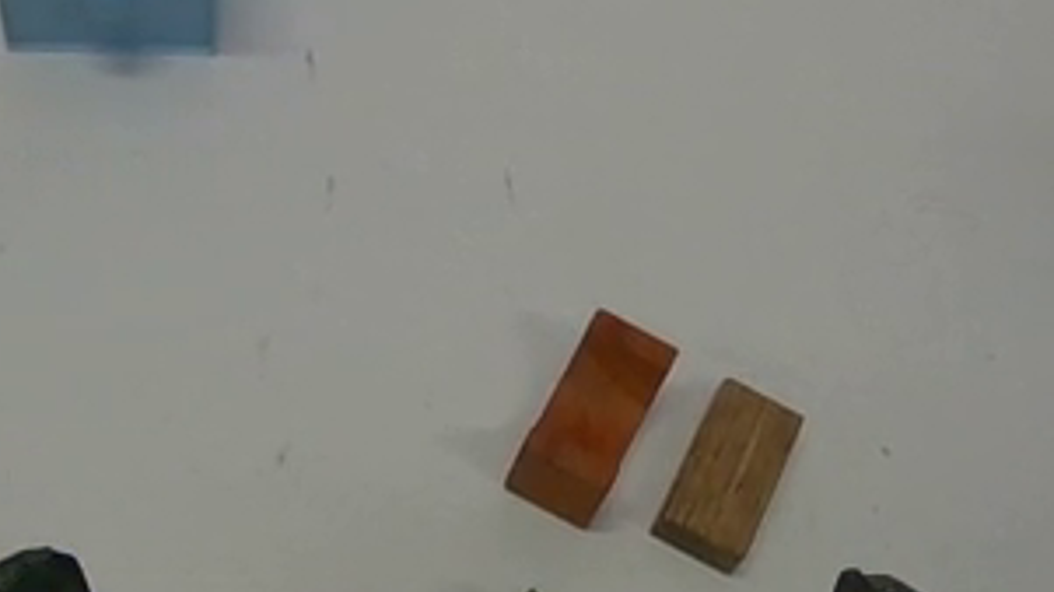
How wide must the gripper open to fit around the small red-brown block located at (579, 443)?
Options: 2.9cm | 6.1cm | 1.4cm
2.9cm
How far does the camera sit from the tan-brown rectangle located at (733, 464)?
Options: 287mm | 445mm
445mm
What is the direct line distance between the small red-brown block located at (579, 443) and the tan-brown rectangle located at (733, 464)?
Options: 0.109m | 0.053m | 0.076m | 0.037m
0.053m
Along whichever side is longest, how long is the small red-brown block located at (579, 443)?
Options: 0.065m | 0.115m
0.065m
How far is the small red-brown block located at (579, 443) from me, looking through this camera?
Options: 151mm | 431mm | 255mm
431mm
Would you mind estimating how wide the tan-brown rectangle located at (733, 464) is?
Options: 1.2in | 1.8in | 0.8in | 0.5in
1.2in
